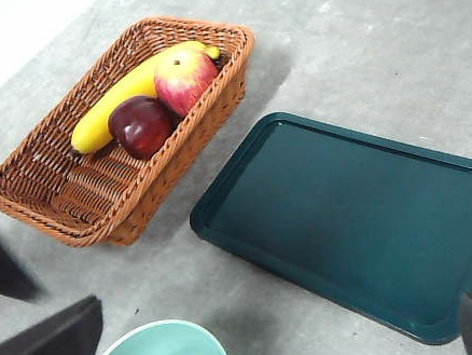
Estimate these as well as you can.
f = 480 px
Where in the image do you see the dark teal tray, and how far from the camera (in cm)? x=358, y=222, 42.2cm
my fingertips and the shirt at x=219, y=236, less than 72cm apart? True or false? Not in frame
